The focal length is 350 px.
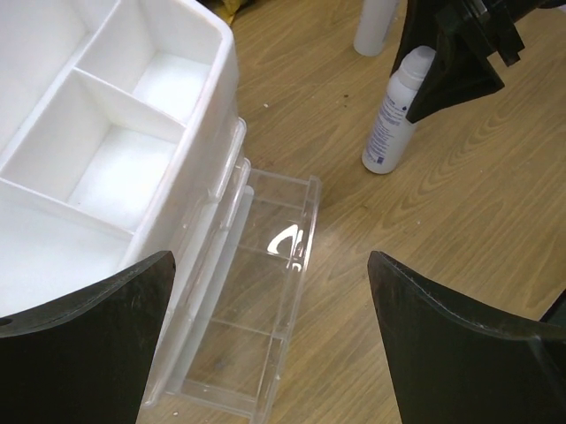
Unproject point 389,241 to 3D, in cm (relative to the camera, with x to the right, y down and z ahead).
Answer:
(12.0, 2.9, 39.8)

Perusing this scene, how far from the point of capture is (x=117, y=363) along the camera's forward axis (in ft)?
0.330

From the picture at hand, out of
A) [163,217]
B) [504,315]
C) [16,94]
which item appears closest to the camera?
[504,315]

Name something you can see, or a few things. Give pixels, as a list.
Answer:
- clear drawer [257,328]

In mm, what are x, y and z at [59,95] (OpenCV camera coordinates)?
(-122, -65, 185)

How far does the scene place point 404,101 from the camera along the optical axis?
31.8cm

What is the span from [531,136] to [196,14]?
1.511ft

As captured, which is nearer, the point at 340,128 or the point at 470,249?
the point at 470,249

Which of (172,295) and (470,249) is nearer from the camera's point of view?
(172,295)

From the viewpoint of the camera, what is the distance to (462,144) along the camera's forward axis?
0.449 meters

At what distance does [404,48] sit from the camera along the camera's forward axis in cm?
31.0

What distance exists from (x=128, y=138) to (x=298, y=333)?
0.812ft

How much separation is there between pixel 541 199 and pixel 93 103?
48.7 cm

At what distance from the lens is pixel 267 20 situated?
1.690ft

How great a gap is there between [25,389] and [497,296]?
1.404 feet

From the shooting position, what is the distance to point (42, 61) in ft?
0.717

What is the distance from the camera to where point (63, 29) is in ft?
0.728

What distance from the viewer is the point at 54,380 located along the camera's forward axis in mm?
74
